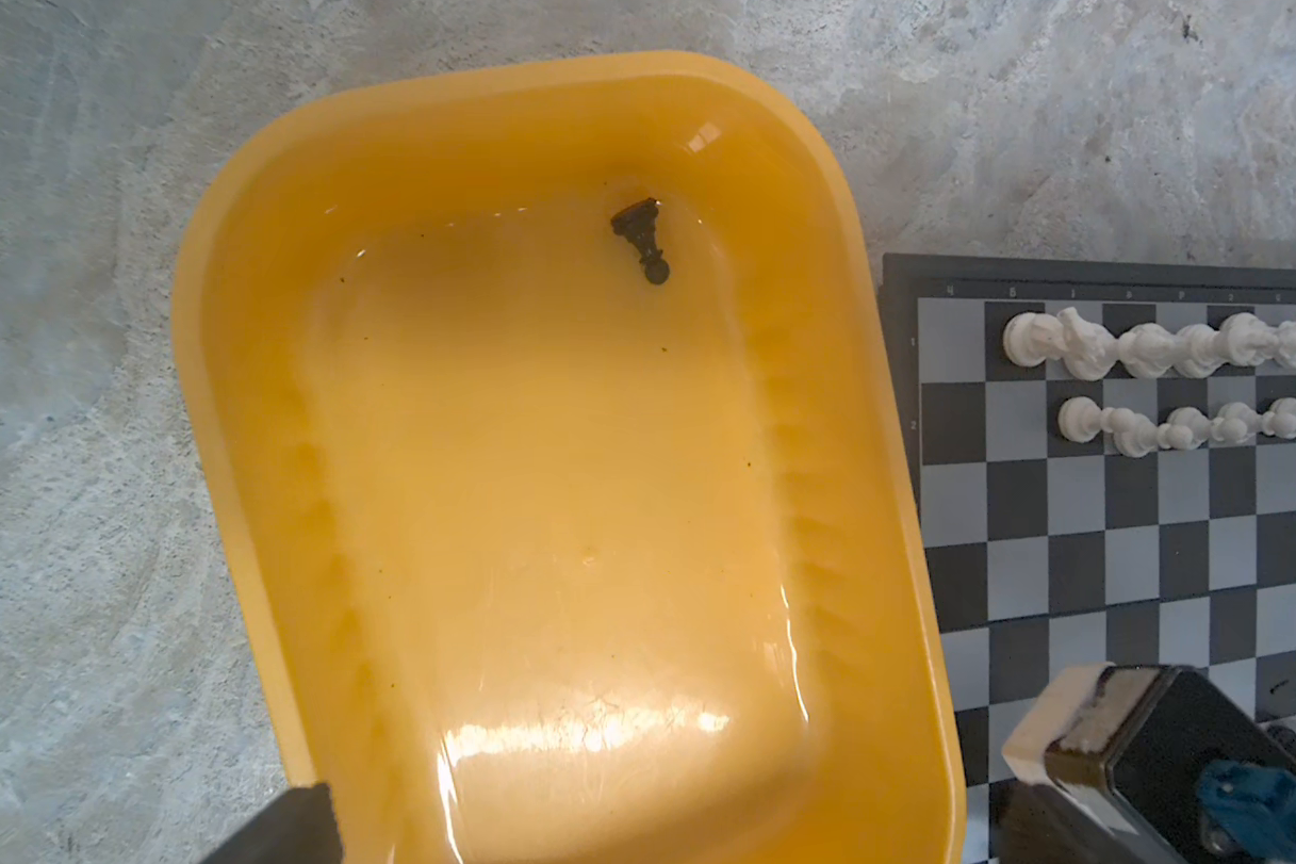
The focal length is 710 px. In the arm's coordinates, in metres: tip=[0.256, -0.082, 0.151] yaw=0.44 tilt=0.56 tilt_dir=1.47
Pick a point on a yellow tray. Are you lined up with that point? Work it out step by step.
Yellow tray: pixel (213, 352)
Spot straight below the gripper: (525, 585)
Error right in the picture ≈ -0.072 m
Error up in the picture ≈ 0.064 m
Picture right, in the arm's axes = (cos(yaw), sin(yaw)) = (cos(0.44), sin(0.44)) = (0.905, 0.426)
Picture up, in the arm's axes = (-sin(yaw), cos(yaw)) = (-0.426, 0.905)
Move = error right × picture right + error up × picture up = -0.072 × (0.905, 0.426) + 0.064 × (-0.426, 0.905) = (-0.092, 0.027) m
Goal = tip + move = (0.256, -0.082) + (-0.092, 0.027) = (0.164, -0.055) m
Length of the move = √((-0.092)² + 0.027²) = 0.096 m
Lined up (within 0.02 m)? 0.096 ≥ 0.02, so no
